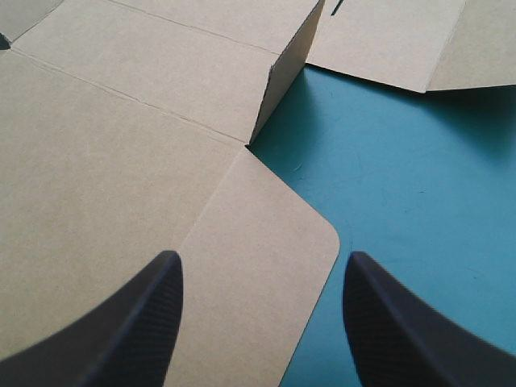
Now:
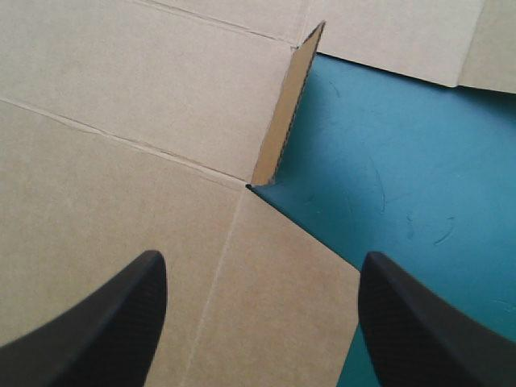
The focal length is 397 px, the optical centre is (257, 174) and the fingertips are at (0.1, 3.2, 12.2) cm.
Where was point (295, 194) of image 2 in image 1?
[285, 163]
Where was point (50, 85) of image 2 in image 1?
[107, 68]
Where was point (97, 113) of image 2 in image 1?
[137, 88]
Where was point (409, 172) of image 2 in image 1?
[385, 154]
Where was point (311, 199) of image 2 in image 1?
[298, 167]
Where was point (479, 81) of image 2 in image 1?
[442, 84]
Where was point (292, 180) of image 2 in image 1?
[284, 152]
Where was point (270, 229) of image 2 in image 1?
[259, 181]
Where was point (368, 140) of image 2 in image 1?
[352, 129]
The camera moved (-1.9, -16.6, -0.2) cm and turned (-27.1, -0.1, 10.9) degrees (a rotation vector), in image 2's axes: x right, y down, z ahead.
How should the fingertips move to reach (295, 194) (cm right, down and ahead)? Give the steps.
Match in image 1: (285, 163)
Lens distortion: small
Corrected for the turn = (285, 163) rotated by (27.1, 0.1, -10.9) degrees = (267, -48)
Disparity in y = -48 - 194 = -242 px
Pixels from centre = -48 - 174 = -222 px
Depth = (focal length * move down - pixels from centre * move ahead) / disparity = (397 * (-16.6) - (-222) * (-0.2)) / (-242) = (-6590.2 - 44.4) / (-242) = -6634.6 / (-242) = 27.4 cm
Right of the camera = (x - centre x) * depth / focal length = (295 - 257) * 27.4 / 397 = 2.6 cm
Down from the camera = (y - centre y) * depth / focal length = (194 - 174) * 27.4 / 397 = 1.4 cm
From the fingertips = (right, down, depth) - fingertips = (2.6, 1.4, 27.4) - (0.1, 3.2, 12.2) = (2.5, -1.8, 15.2) cm
Would closing now pinch that exact spot? no
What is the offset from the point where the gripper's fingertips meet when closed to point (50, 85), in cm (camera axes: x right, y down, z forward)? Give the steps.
Match in image 1: (107, 68)
Lens distortion: small
Corrected for the turn = (107, 68) rotated by (27.1, 0.1, -10.9) degrees = (24, -137)
Disparity in y = -137 - 85 = -222 px
Pixels from centre = -137 - 174 = -311 px
Depth = (focal length * move down - pixels from centre * move ahead) / disparity = (397 * (-16.6) - (-311) * (-0.2)) / (-222) = (-6590.2 - 62.2) / (-222) = -6652.4 / (-222) = 30.0 cm
Right of the camera ~ -15.4 cm
Down from the camera ~ -6.7 cm
From the fingertips = (right, down, depth) - fingertips = (-15.4, -6.7, 30.0) - (0.1, 3.2, 12.2) = (-15.5, -9.9, 17.8) cm
Would closing now pinch that exact spot? no
